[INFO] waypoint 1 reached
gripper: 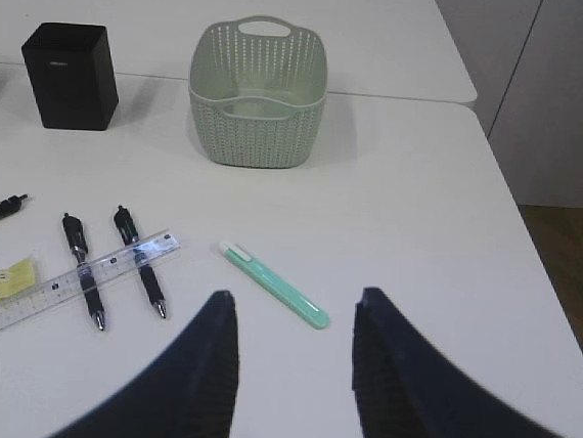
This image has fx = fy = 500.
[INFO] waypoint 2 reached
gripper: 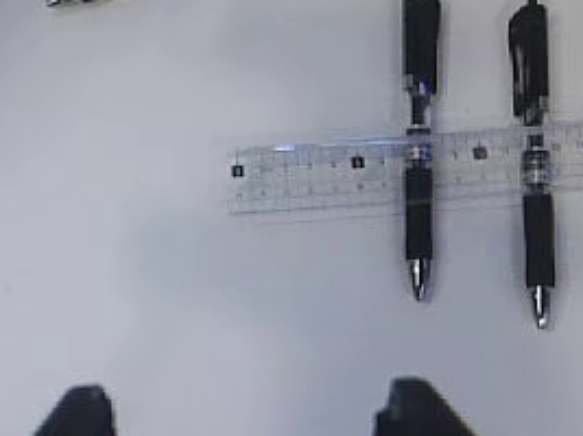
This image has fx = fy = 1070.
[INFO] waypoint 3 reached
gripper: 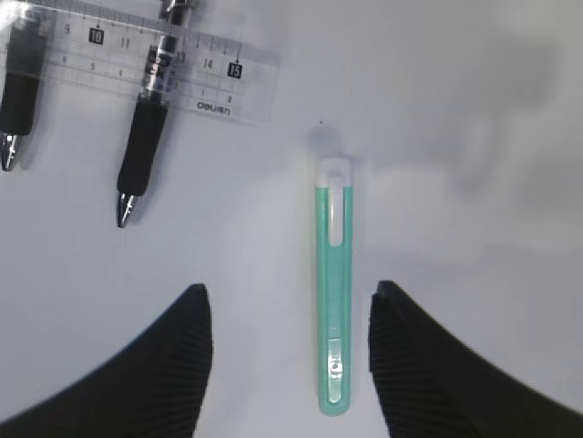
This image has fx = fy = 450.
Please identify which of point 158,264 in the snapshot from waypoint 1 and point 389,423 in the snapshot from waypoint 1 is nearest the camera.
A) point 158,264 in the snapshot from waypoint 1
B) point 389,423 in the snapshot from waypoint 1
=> B
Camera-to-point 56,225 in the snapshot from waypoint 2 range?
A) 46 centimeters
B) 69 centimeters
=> A
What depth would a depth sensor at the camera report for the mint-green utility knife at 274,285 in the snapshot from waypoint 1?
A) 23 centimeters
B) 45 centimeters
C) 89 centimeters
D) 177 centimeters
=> B
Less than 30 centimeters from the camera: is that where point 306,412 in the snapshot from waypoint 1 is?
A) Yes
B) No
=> B
